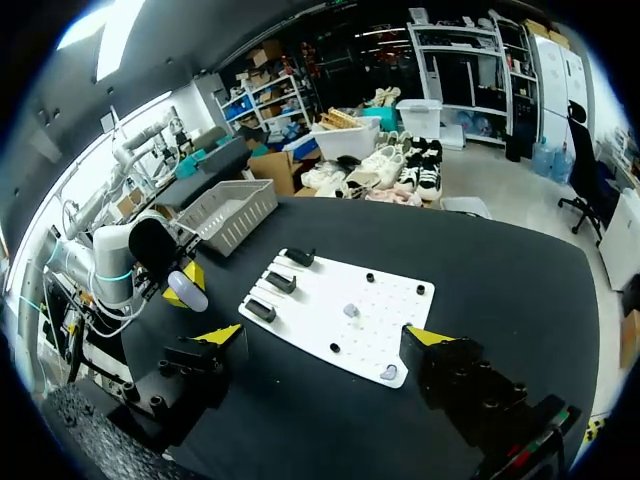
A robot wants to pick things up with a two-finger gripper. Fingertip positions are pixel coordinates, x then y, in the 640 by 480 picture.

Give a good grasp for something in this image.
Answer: [[277, 296], [289, 276]]

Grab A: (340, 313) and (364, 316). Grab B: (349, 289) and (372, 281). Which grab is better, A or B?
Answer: A

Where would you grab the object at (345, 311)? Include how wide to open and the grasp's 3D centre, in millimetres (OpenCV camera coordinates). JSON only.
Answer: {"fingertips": [[339, 322], [365, 311]], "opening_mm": 38, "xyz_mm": [39, 91, 280]}

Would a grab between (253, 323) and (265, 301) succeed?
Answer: Yes

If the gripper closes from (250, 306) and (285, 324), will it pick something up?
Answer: Yes

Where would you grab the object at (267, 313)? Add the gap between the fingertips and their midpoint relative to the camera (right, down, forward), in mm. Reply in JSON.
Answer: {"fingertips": [[259, 326], [272, 305]], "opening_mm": 43, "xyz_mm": [-97, 107, 330]}

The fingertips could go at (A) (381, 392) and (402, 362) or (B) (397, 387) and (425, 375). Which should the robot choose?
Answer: A

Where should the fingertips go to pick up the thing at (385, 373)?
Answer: [[379, 368], [400, 385]]

